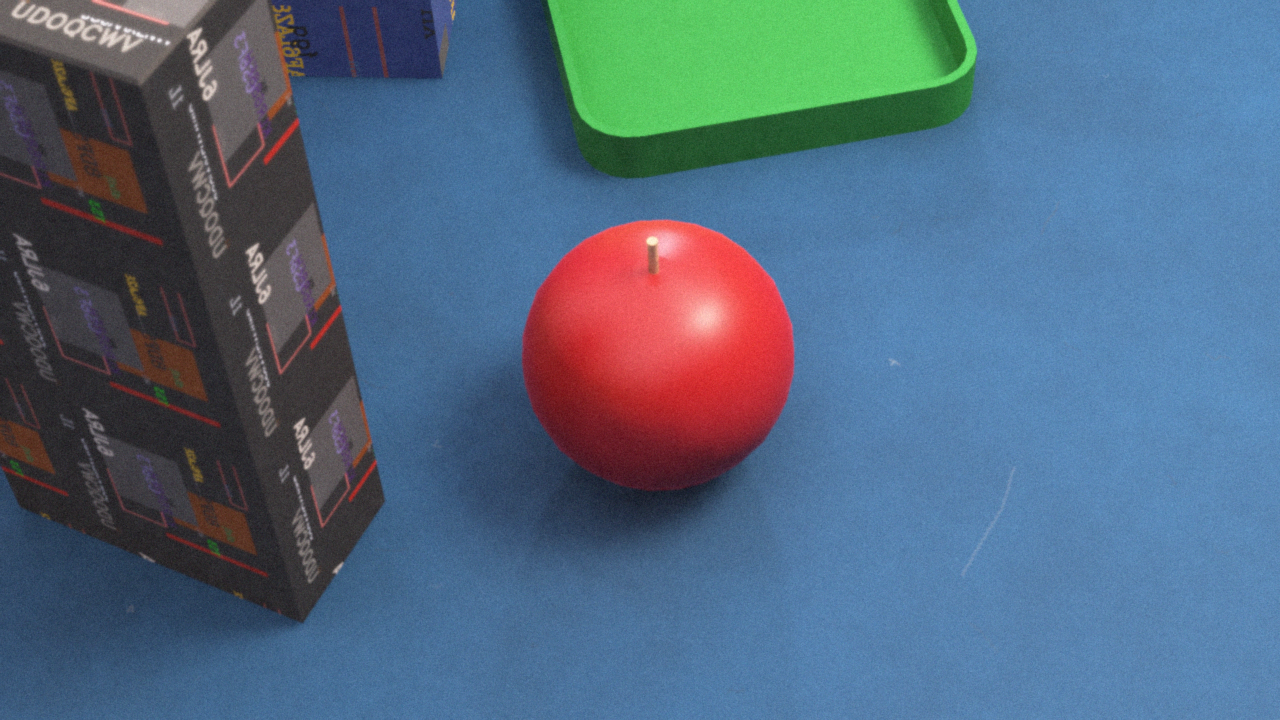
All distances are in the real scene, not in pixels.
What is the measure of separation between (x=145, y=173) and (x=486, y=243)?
0.649 ft

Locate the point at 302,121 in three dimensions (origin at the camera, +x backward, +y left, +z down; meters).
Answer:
(-0.610, 0.099, -0.070)

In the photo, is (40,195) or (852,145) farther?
(852,145)

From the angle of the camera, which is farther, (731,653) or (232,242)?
(731,653)

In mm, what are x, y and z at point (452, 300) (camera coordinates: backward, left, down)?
(-563, 51, -16)

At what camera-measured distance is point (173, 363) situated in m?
0.433

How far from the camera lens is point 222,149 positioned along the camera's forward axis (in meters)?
0.396

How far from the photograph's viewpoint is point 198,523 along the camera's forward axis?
1.587ft

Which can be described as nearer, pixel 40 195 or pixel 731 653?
pixel 40 195

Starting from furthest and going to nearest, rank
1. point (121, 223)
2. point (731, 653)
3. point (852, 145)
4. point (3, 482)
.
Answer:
1. point (852, 145)
2. point (3, 482)
3. point (731, 653)
4. point (121, 223)

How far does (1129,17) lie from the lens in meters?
0.624

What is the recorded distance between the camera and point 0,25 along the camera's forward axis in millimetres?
375

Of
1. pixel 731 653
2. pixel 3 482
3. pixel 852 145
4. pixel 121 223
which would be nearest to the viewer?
pixel 121 223

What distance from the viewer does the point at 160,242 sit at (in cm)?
40.0

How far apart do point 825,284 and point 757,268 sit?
67 mm

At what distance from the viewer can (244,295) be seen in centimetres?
42.2

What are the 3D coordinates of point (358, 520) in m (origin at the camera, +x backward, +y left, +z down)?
(-0.509, 0.069, 0.039)

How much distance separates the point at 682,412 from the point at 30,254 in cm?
14.8

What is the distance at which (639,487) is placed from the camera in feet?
1.650

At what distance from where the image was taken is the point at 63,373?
459 millimetres

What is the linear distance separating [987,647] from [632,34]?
229 mm

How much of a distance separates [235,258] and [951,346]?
209 mm
